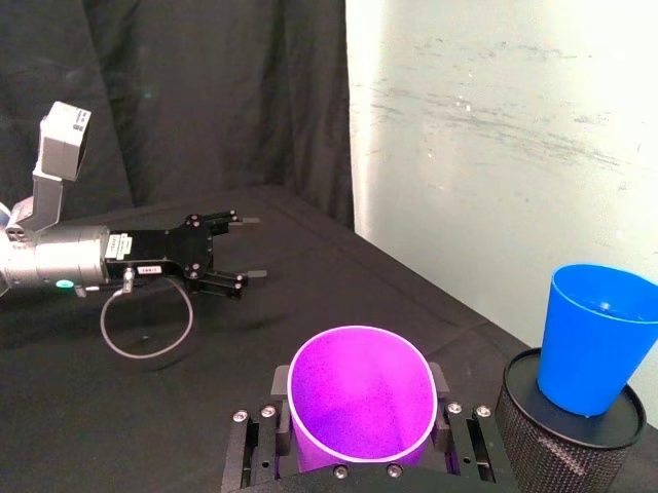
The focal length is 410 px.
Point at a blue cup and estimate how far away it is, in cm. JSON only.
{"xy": [601, 317], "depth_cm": 21.5}
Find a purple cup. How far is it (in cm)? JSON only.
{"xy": [362, 390], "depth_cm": 17.1}
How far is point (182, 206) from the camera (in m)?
0.83
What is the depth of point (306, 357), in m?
0.16
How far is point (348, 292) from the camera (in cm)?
54.5
